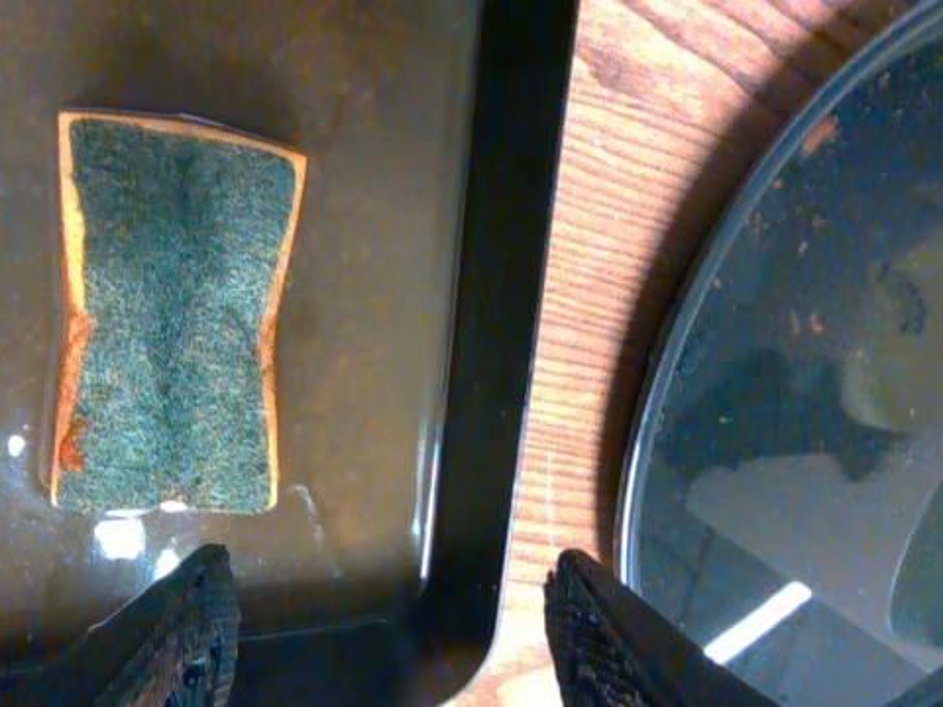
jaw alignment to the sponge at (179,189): left: 0.046 m, up: 0.043 m
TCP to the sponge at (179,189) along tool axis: 0.071 m
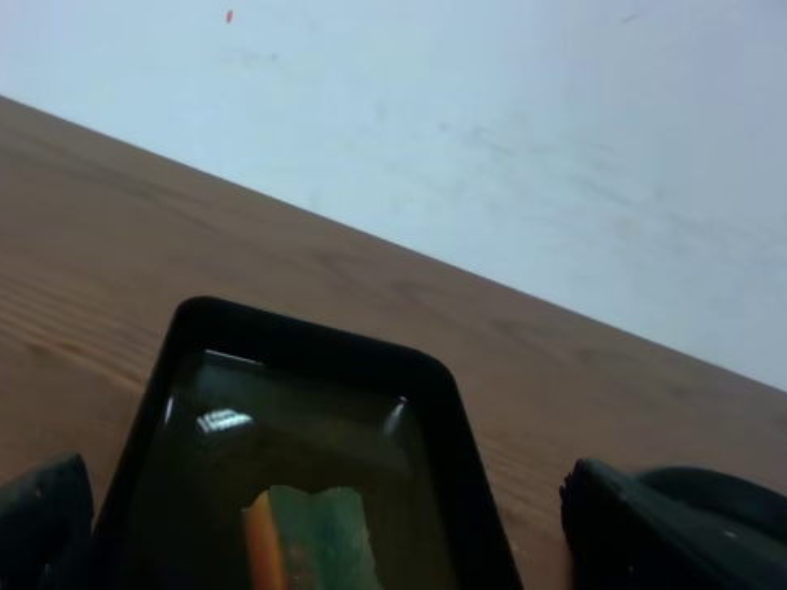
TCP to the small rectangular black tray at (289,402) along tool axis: 0.212 m
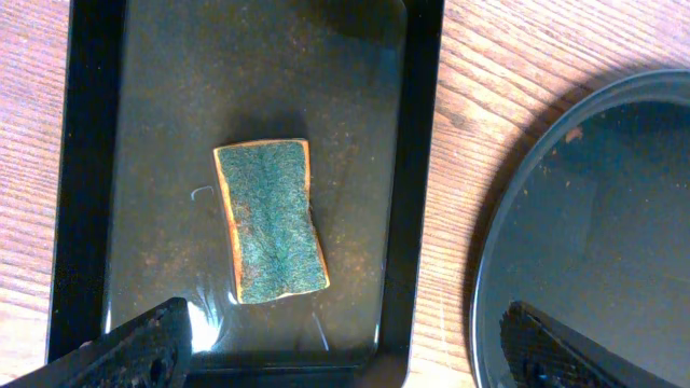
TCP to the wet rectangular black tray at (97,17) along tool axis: 0.133 m
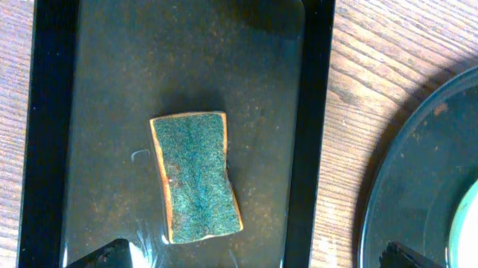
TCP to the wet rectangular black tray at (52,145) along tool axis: 0.101 m
